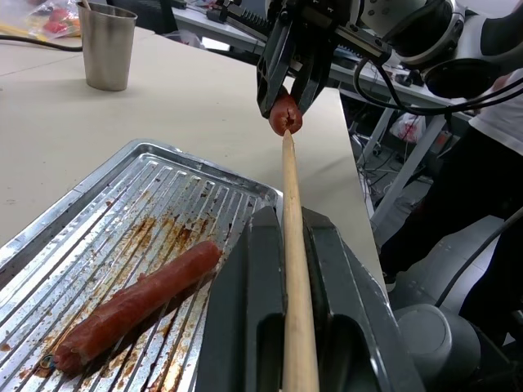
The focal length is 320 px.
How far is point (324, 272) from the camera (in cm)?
6.5
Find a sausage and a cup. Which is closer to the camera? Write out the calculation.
Sausage: at (131, 304), depth ≈ 15.2 cm
Cup: at (108, 26), depth ≈ 35.8 cm
Depths: 15.2 < 35.8
Closer: sausage
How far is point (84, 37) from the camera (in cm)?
36.9
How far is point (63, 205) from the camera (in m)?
0.20
